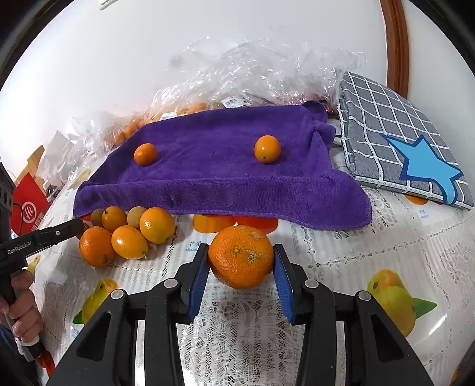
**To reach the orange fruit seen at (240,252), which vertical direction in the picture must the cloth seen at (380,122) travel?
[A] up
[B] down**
B

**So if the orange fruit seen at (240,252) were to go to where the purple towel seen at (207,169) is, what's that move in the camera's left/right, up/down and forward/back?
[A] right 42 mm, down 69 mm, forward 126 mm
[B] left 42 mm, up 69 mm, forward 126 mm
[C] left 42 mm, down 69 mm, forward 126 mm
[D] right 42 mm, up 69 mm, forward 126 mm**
B

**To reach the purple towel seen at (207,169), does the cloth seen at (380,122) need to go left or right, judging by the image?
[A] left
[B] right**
A

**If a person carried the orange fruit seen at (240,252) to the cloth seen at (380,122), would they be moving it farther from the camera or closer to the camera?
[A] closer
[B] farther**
B

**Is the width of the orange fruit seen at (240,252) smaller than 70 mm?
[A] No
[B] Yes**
B

